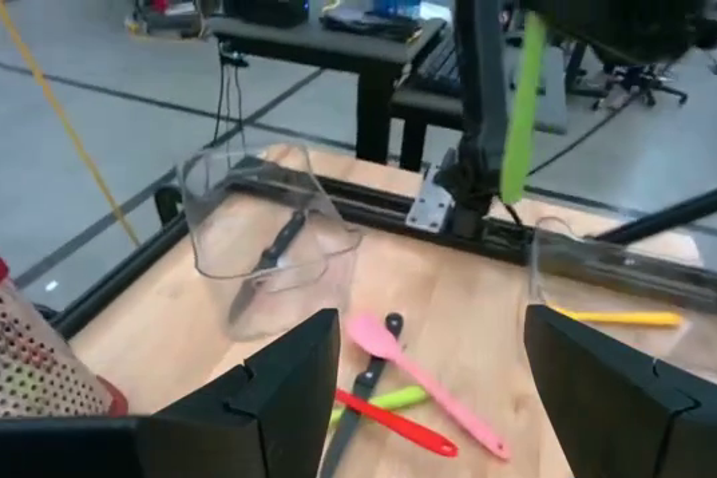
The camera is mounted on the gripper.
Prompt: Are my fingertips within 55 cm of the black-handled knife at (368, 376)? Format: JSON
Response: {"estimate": true}

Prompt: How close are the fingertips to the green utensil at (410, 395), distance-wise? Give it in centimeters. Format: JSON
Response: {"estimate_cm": 34.0}

